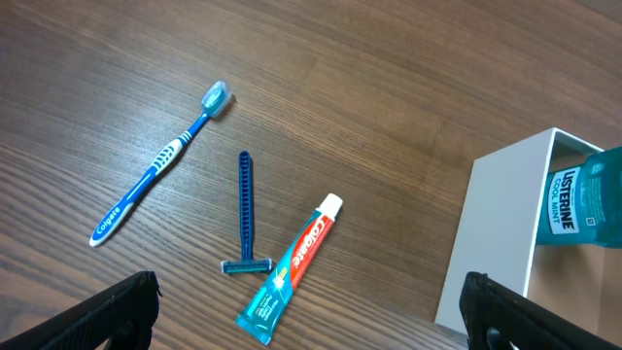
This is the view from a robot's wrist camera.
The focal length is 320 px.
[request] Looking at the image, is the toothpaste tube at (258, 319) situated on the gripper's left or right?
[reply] Left.
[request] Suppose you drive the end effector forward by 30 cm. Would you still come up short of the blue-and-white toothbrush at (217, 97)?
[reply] No.
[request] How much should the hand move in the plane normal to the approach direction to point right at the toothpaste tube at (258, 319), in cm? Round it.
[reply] Left 5 cm / down 16 cm.
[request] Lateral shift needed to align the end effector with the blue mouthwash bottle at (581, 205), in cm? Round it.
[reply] Right 21 cm.
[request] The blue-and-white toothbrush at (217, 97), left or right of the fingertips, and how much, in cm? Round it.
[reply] Left 9 cm.
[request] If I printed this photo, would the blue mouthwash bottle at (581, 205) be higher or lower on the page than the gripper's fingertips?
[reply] Higher.
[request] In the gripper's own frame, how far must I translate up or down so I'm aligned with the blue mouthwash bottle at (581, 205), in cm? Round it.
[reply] Down 6 cm.
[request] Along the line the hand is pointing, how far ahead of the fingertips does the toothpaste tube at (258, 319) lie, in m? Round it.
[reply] Roughly 0.12 m.
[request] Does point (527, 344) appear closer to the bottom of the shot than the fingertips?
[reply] Yes.
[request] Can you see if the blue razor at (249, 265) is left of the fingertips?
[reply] Yes.
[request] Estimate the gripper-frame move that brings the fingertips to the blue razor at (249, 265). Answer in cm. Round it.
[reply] Left 5 cm / down 12 cm / forward 14 cm.
